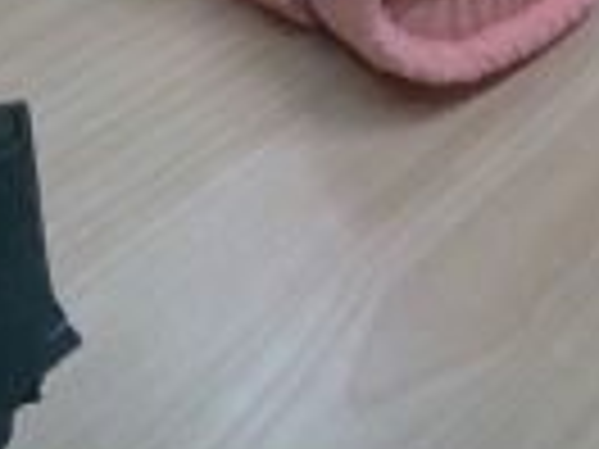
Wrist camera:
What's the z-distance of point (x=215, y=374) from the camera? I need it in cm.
16.6
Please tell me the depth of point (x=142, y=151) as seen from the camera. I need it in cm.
20.5
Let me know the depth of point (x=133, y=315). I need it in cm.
17.5
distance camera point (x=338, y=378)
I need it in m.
0.166
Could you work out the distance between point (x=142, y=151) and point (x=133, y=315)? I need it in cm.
4.3
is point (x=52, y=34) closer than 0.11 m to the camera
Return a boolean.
false
